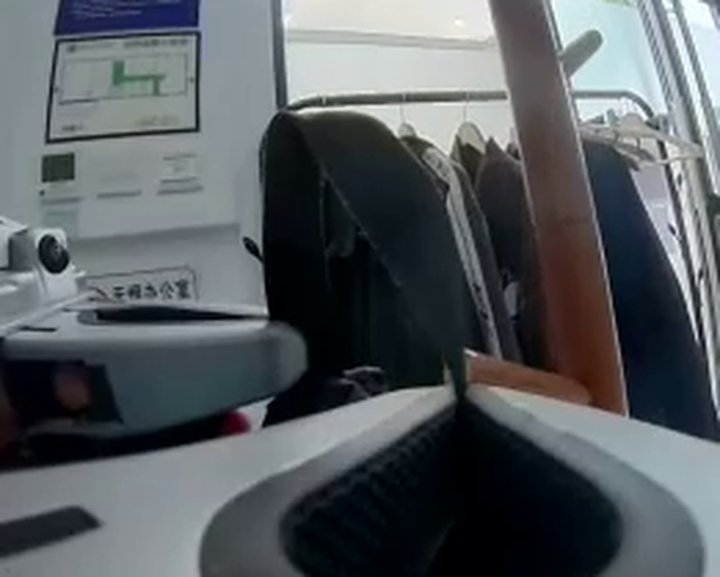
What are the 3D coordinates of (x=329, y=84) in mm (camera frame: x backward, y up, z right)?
(-1131, 583, -108)

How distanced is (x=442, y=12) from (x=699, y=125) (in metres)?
1.331

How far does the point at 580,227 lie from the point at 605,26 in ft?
6.001

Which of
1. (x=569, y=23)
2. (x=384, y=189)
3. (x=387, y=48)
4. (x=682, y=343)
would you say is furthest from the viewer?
(x=569, y=23)

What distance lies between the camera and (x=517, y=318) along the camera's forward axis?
585 mm

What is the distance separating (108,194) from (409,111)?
59.4 centimetres

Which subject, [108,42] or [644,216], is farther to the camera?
[108,42]

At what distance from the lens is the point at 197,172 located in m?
0.747

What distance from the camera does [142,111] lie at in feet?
2.350

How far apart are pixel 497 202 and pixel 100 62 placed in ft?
2.566

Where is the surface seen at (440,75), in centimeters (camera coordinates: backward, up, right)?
(-120.0, 67.7, 23.7)

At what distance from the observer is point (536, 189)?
19.4 centimetres

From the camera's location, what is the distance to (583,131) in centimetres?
71.7

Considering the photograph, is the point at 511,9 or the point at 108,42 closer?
the point at 511,9

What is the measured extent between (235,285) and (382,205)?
714mm

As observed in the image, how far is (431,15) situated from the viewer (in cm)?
119.4

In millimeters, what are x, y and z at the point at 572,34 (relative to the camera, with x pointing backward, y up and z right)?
(-1296, 996, 818)

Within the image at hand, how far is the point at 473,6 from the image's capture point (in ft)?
4.018

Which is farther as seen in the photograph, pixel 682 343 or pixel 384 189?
pixel 682 343

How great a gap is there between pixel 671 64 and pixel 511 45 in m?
1.951

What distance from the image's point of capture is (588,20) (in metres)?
1.318

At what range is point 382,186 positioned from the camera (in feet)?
0.361

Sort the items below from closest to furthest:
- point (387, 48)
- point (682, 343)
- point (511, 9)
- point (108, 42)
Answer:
point (511, 9) → point (682, 343) → point (108, 42) → point (387, 48)
